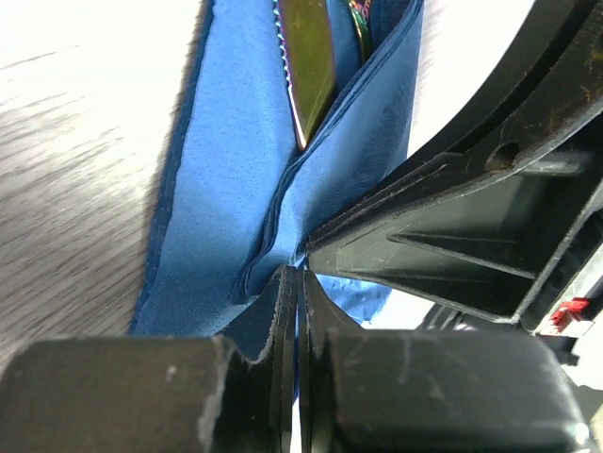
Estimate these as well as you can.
Between point x=42, y=237 and point x=246, y=225, which is at greater depth?
Answer:
Looks like point x=246, y=225.
Between point x=581, y=320 and point x=388, y=294, which is at greater depth?
Answer:
Looks like point x=388, y=294.
Between point x=310, y=117 and point x=10, y=310, which is at greater depth?
Answer:
Looks like point x=310, y=117.
